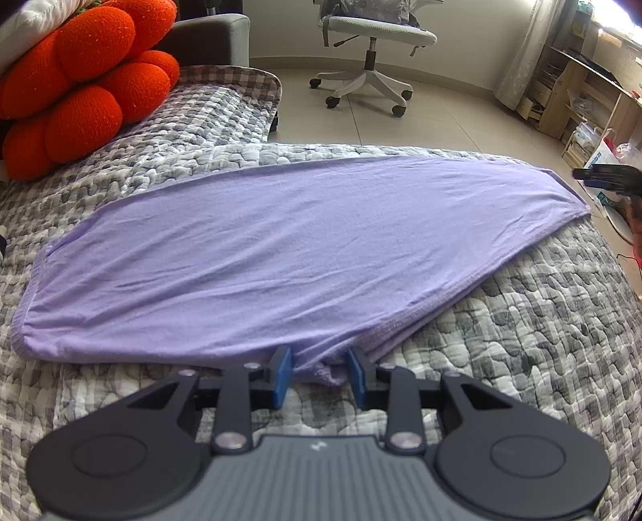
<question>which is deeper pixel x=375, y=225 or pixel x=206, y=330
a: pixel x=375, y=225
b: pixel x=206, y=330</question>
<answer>a</answer>
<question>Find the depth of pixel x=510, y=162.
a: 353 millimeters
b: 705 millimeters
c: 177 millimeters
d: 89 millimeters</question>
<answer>a</answer>
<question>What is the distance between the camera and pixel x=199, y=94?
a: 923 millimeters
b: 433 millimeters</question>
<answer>b</answer>
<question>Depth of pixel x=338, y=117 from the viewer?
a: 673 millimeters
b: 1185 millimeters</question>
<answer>b</answer>
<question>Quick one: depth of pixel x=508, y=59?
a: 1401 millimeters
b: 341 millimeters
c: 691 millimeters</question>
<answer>a</answer>
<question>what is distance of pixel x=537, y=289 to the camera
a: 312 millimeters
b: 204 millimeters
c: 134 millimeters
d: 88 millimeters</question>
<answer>b</answer>
